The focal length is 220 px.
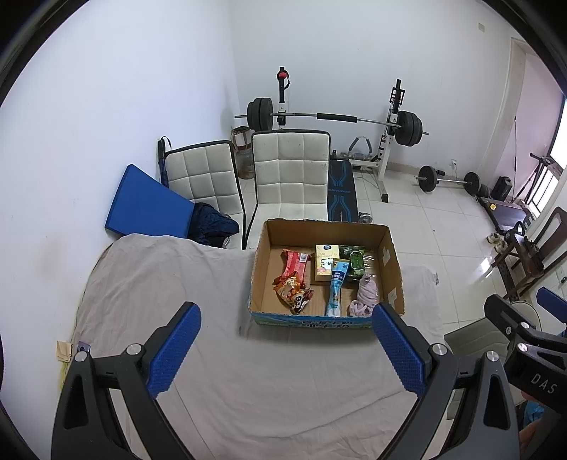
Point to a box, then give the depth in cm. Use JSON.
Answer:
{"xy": [324, 320], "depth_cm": 40.9}

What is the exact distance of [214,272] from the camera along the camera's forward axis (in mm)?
588

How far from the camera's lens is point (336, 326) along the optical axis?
0.441 metres

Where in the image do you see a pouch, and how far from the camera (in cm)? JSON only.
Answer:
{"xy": [355, 260], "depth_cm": 52.9}

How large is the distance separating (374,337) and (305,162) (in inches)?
33.68

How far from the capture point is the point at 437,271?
52.20 inches

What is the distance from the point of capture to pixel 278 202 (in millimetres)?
1199

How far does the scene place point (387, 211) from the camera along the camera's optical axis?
1735 mm

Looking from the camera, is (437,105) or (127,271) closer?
(127,271)

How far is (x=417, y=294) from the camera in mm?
508

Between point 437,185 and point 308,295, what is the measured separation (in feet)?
7.965

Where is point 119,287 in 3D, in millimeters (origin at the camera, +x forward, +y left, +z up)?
(534, 518, -151)

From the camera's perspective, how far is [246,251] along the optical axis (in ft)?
2.083

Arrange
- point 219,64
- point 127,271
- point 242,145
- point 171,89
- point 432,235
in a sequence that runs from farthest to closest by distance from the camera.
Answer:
point 242,145
point 432,235
point 219,64
point 171,89
point 127,271

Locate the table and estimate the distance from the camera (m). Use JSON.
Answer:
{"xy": [177, 283], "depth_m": 0.563}

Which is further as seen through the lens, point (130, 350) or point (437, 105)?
point (437, 105)

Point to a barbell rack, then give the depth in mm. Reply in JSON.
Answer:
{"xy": [333, 116], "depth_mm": 1513}

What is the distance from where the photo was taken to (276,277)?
563 millimetres

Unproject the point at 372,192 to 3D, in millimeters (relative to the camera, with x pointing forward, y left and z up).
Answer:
(1896, -842, 444)

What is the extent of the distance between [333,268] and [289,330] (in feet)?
0.597

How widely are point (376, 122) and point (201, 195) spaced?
149.8 centimetres
